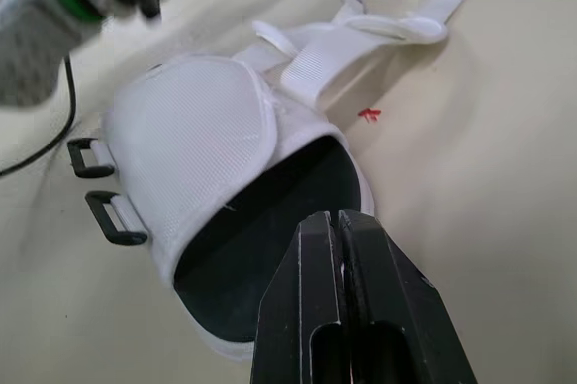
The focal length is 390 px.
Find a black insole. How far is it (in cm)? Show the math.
Pixel: (227, 266)
Edges: (198, 320), (340, 145)
Span in pixels = sqrt((340 - 198)**2 + (320 - 145)**2) = 225 px
Real span ~ 9.0 cm
Distance from the camera = focal length * real span / span in pixels = 390 * 9.0 / 225 = 15.6 cm
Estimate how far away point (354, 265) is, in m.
0.071
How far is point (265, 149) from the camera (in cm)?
14.6
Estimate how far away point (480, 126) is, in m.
0.187
